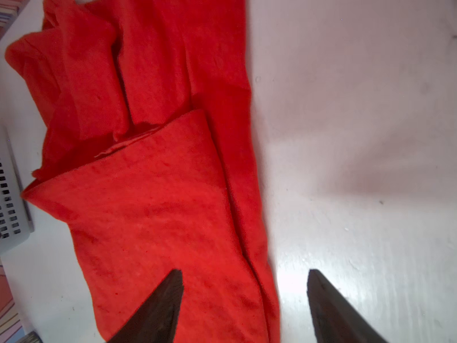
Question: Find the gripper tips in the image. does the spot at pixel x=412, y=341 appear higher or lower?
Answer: Lower.

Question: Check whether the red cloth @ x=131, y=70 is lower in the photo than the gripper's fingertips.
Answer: No.

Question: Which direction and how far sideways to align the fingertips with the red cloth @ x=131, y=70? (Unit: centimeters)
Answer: Left by 8.5 cm.

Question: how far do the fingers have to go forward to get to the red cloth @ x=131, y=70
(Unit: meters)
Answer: 0.105 m.

